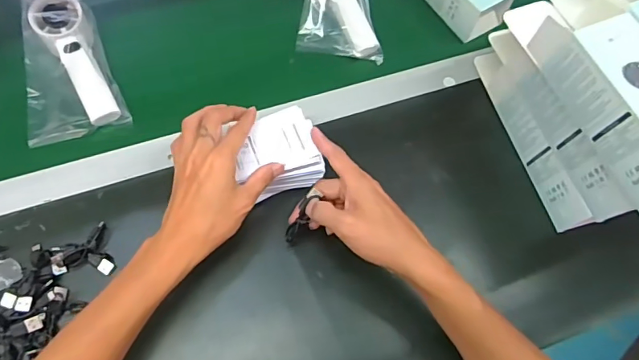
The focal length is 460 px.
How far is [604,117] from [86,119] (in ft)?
1.687

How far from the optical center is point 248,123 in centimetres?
43.8

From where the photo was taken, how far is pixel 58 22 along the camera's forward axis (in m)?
0.517

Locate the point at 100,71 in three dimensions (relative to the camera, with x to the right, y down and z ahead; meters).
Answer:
(-0.253, -0.125, 0.519)

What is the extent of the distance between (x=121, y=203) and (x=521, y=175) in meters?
0.454

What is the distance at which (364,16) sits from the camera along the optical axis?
1.918 feet

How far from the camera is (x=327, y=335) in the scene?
45.6 centimetres

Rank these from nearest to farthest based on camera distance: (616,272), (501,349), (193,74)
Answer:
1. (501,349)
2. (193,74)
3. (616,272)

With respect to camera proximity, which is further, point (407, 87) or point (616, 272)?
point (616, 272)

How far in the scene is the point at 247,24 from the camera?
76.6 cm

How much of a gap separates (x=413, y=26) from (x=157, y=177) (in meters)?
0.477

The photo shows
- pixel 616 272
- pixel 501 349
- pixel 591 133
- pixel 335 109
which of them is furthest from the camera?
pixel 616 272

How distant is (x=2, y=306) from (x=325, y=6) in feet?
1.579

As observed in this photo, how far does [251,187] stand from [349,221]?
9.2 cm

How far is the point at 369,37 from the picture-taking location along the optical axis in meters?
0.581

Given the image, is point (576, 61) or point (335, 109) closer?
point (576, 61)

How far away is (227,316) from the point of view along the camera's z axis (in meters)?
0.451

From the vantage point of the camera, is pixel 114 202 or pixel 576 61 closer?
pixel 576 61

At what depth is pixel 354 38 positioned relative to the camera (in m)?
0.580

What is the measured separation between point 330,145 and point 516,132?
0.241m

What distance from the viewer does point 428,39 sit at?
0.739m

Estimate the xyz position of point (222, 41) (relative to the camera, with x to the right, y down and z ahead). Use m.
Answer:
(-0.162, -0.229, 0.760)

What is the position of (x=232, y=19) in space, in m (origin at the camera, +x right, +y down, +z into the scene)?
(-0.143, -0.263, 0.754)
